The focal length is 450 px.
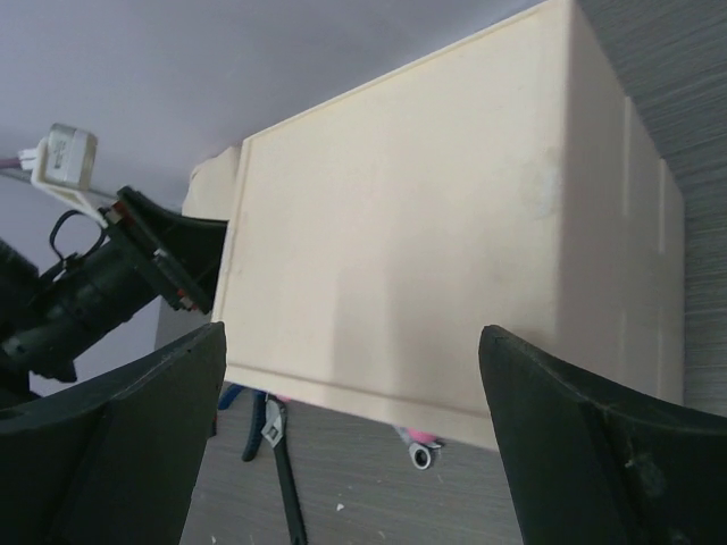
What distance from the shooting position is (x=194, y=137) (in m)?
0.763

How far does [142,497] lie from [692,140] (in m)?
0.414

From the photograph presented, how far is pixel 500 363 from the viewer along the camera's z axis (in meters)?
0.126

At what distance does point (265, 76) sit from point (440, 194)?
0.508 meters

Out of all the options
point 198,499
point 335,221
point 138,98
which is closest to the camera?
point 335,221

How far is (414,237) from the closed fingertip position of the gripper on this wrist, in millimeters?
67

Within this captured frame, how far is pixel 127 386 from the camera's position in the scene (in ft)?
0.293

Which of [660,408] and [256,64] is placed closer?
[660,408]

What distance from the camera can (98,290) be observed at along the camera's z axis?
0.328 meters

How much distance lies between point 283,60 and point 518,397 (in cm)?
58.3

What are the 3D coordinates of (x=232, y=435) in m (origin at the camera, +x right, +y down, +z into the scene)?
(-0.192, 0.242, 0.682)

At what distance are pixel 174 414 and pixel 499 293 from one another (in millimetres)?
118

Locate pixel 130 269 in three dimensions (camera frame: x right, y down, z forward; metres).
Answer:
(-0.169, -0.006, 0.330)

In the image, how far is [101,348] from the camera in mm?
926

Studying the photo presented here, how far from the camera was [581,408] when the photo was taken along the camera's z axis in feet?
0.263

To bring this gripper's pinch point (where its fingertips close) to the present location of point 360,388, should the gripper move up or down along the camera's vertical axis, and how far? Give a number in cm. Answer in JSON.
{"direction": "down", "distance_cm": 3.2}

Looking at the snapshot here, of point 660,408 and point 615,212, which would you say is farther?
point 615,212

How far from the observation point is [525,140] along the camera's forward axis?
0.173m

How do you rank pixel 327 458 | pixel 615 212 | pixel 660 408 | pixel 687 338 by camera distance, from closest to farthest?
pixel 660 408 → pixel 615 212 → pixel 687 338 → pixel 327 458

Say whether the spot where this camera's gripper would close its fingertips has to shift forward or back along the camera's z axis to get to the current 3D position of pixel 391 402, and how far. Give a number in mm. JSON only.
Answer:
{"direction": "forward", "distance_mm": 38}

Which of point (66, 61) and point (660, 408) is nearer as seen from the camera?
point (660, 408)

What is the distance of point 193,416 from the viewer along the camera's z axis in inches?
4.71

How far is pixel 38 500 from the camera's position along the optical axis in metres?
0.063

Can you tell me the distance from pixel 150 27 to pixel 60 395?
1.928 feet

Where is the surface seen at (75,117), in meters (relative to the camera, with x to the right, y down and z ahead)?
(-0.457, -0.260, 0.716)

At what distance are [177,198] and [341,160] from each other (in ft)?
2.818

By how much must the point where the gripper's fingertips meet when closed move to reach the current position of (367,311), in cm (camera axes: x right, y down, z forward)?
(0.7, -0.2, 5.9)
